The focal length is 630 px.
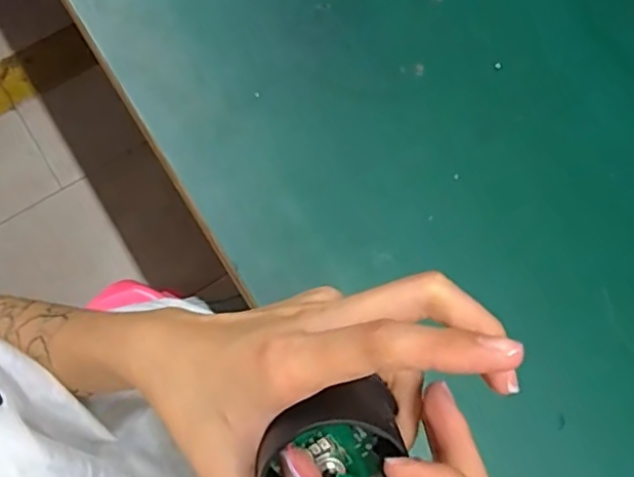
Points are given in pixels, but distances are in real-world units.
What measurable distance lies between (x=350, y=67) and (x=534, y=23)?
5.08 inches

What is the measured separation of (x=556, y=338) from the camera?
1.252 ft

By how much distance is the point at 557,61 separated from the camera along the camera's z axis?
0.426 m

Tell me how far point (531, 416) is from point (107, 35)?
35.0 cm

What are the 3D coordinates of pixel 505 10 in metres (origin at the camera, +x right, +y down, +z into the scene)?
(0.127, -0.155, 0.436)

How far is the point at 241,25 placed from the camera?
1.359 ft

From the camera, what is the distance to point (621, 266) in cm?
39.8

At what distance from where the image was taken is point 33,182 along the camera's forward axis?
1.152m

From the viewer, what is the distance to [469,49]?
0.426m

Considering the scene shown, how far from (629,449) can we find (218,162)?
290 mm

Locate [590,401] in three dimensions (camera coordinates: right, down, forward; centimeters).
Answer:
(15.5, 9.3, 37.2)

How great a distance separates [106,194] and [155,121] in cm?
81.8

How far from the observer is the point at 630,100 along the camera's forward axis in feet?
1.383

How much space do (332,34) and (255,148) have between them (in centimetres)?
9.7

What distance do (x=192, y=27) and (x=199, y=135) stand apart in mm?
78

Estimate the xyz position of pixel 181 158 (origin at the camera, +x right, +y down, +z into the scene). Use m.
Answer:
(-0.085, -0.050, 0.386)

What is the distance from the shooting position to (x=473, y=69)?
42.2 centimetres

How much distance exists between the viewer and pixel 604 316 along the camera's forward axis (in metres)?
0.389
